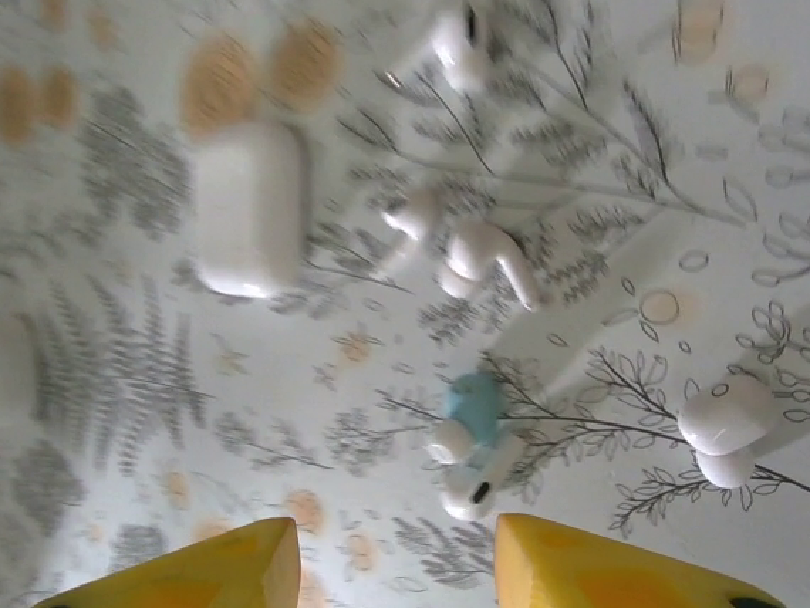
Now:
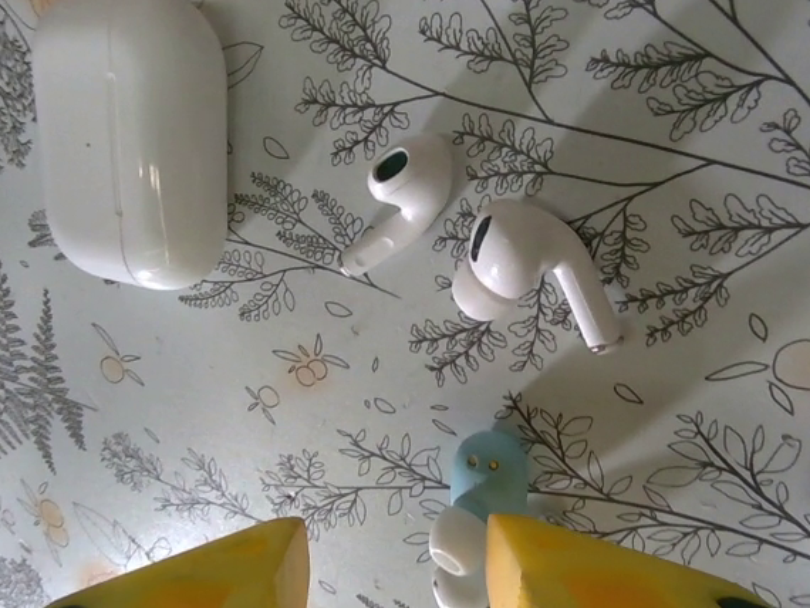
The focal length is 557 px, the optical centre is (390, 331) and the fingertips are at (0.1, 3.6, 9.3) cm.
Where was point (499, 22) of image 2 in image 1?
[460, 121]
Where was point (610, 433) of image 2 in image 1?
[550, 369]
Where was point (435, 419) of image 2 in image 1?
[439, 374]
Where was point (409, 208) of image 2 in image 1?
[412, 232]
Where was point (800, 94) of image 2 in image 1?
[627, 146]
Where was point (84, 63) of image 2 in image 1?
[225, 165]
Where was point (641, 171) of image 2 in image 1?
[546, 197]
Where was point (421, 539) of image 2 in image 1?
[434, 466]
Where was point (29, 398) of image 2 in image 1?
[167, 394]
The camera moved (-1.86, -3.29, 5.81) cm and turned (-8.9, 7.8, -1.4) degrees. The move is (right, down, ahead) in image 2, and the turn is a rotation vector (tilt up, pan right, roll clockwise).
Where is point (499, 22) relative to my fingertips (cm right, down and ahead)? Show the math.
In image 1: (460, 121)
Lens distortion: small
Corrected for the turn = (460, 121) rotated by (8.9, -7.8, 1.4) degrees = (393, 18)
Disparity in x = 393 - 499 = -106 px
Pixels from centre = 393 - 390 = 3 px
Depth = (focal length * move right - pixels from centre * move ahead) / disparity = (557 * (-1.86) - 3 * 5.81) / (-106) = (-1036.02 - 17.43) / (-106) = -1053.45 / (-106) = 9.9 cm
Right of the camera = (x - centre x) * depth / focal length = (499 - 390) * 9.9 / 557 = 1.9 cm
Down from the camera = (y - centre y) * depth / focal length = (22 - 331) * 9.9 / 557 = -5.5 cm
From the fingertips = (right, down, depth) - fingertips = (1.9, -5.5, 9.9) - (0.1, 3.6, 9.3) = (1.8, -9.1, 0.6) cm
Between the fingers? no
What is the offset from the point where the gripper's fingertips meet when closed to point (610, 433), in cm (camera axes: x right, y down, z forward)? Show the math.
In image 1: (550, 369)
Lens distortion: small
Corrected for the turn = (550, 369) rotated by (8.9, -7.8, 1.4) degrees = (471, 285)
Disparity in y = 285 - 433 = -148 px
Pixels from centre = 285 - 331 = -46 px
Depth = (focal length * move down - pixels from centre * move ahead) / disparity = (557 * (-3.29) - (-46) * 5.81) / (-148) = (-1832.53 - (-267.26)) / (-148) = -1565.27 / (-148) = 10.6 cm
Right of the camera = (x - centre x) * depth / focal length = (610 - 390) * 10.6 / 557 = 4.2 cm
Down from the camera = (y - centre y) * depth / focal length = (433 - 331) * 10.6 / 557 = 1.9 cm
From the fingertips = (right, down, depth) - fingertips = (4.2, 1.9, 10.6) - (0.1, 3.6, 9.3) = (4.1, -1.7, 1.3) cm
Between the fingers? no
